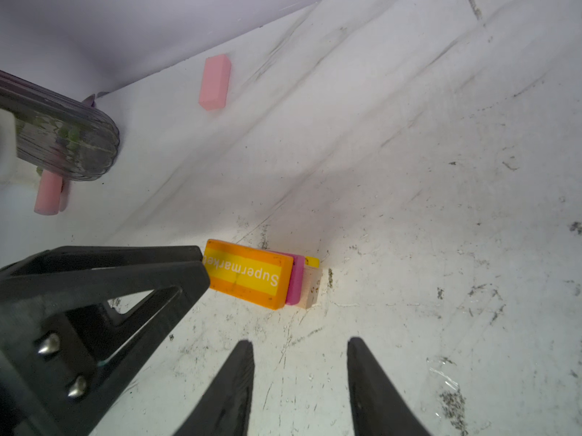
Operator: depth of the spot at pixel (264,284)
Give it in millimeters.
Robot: about 142 mm
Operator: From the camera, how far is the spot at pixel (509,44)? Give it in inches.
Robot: about 7.7 in
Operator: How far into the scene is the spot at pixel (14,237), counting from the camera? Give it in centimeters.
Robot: about 42.9 cm
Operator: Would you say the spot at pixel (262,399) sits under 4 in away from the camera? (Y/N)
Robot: N
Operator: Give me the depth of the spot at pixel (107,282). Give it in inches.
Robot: about 4.2 in
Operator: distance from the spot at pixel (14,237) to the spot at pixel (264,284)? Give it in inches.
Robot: about 21.1 in
